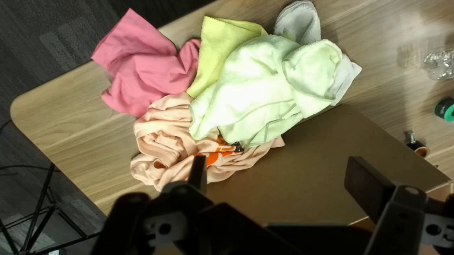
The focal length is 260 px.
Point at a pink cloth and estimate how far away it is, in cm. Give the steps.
Position in the image: (151, 72)
Edge pixels: (96, 47), (187, 88)
Size in the image = √((187 - 96)² + (88 - 47)²) = 100 px
Real size ≈ 16.5 cm
Distance from the camera = focal length · real size / size in the image = 260 · 16.5 / 100 = 42.9 cm
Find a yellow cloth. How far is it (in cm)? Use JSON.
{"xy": [226, 33], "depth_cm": 45.0}
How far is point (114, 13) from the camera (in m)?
1.089
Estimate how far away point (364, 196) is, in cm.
13.9
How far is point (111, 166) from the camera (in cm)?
57.6
